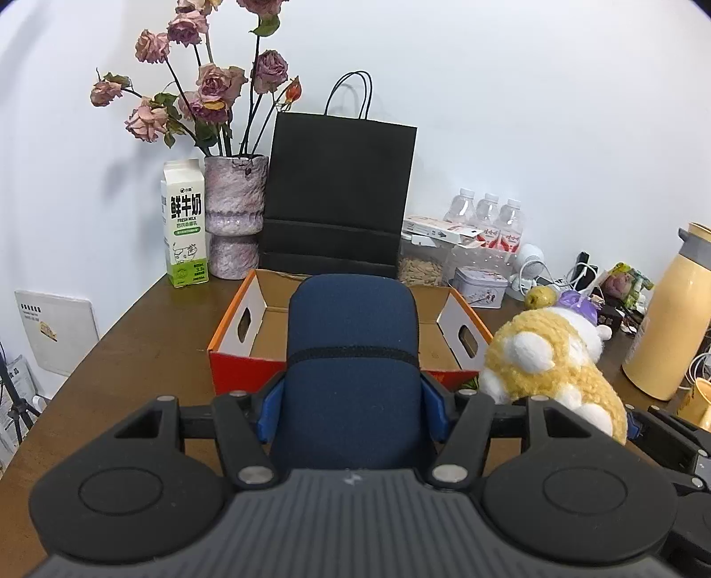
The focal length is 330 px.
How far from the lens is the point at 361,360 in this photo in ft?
0.43

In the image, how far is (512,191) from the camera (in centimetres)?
69.3

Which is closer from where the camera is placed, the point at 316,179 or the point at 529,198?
the point at 316,179

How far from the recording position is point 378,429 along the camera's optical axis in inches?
4.42

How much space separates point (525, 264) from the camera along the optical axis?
2.240ft

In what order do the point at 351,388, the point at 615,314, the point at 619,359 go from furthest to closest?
1. the point at 615,314
2. the point at 619,359
3. the point at 351,388

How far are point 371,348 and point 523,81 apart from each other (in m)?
0.78

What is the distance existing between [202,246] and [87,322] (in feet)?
1.91

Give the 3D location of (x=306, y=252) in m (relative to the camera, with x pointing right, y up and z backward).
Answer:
(-0.089, 0.082, -0.619)

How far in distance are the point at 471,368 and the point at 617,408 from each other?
0.32m

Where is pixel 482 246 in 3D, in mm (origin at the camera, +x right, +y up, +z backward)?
(288, 112, -697)

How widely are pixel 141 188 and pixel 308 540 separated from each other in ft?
2.72

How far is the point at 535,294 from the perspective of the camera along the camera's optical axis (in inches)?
24.91

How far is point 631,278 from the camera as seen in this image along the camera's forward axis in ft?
2.28

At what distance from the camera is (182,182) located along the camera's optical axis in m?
0.50

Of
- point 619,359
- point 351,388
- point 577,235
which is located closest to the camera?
point 351,388

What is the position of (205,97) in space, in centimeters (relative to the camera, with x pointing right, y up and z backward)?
(-22.3, 30.0, -39.8)

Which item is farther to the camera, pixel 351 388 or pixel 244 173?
pixel 244 173

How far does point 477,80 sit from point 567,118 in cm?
26.0

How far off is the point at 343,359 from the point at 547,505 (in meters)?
0.10

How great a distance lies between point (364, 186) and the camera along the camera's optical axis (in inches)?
22.50

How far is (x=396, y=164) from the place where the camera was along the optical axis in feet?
1.81

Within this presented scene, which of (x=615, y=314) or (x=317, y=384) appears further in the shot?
(x=615, y=314)
